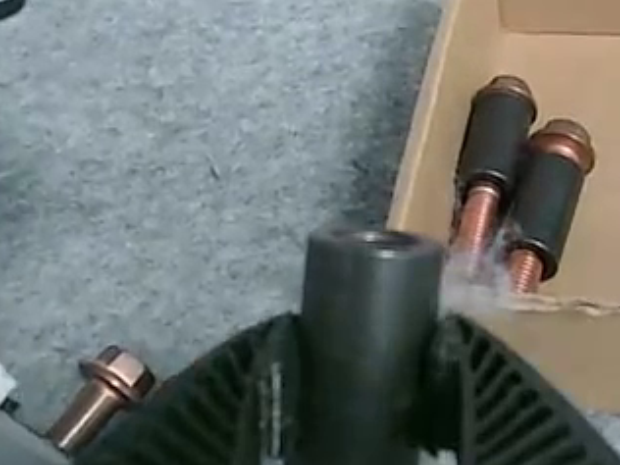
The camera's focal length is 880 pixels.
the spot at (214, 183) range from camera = 28.8 centimetres
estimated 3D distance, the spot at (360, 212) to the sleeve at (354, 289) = 14.9 centimetres
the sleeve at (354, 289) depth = 11.9 centimetres
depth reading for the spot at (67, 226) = 28.6 centimetres
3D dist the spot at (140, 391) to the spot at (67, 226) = 7.8 centimetres
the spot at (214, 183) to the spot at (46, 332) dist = 6.7 centimetres
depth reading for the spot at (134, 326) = 25.4 centimetres
